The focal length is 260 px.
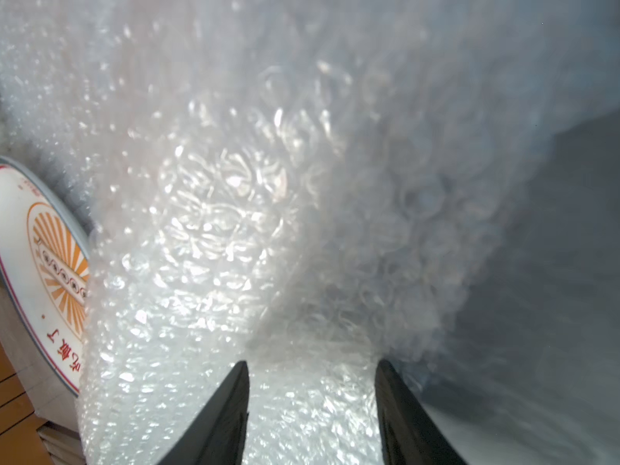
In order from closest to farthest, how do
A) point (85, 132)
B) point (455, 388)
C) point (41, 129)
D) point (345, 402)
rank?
point (455, 388), point (345, 402), point (85, 132), point (41, 129)

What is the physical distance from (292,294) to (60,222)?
18.1cm

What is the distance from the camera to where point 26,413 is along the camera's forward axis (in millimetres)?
477

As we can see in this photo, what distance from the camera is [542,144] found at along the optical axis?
0.060 meters

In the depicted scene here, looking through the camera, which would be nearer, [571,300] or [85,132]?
[571,300]

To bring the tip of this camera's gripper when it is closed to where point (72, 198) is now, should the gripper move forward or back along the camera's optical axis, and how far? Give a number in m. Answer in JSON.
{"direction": "forward", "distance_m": 0.063}

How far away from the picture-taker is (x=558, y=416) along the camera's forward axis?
78 mm

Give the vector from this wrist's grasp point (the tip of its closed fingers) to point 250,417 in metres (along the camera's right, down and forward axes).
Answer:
(-0.032, 0.041, 0.041)

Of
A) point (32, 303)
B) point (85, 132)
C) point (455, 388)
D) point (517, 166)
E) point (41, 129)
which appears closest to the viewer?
point (517, 166)

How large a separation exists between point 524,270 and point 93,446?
298mm

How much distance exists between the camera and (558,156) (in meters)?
0.060

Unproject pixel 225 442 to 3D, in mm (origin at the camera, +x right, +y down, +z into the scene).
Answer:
(-23, 55, 74)

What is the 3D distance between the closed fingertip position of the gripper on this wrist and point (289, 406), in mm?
39

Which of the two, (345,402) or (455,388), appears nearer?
(455,388)

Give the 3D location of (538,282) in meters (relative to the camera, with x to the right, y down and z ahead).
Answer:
(0.061, 0.012, 0.069)

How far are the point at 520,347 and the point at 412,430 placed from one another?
40mm

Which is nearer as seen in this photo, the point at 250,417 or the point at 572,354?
the point at 572,354

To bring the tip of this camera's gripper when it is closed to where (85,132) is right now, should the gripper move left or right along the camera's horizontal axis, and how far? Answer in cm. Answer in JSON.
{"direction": "left", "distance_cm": 11.5}

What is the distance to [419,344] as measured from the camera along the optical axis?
8.7cm

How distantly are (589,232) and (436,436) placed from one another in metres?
0.059

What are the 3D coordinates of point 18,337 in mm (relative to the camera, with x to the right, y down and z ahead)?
(-411, 138, 374)

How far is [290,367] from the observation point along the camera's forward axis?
0.378 feet

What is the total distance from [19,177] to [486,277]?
261mm

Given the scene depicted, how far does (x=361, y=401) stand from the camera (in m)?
0.105

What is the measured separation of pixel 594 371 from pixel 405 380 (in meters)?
0.051

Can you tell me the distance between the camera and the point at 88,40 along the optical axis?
10.5 centimetres

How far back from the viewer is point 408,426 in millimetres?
66
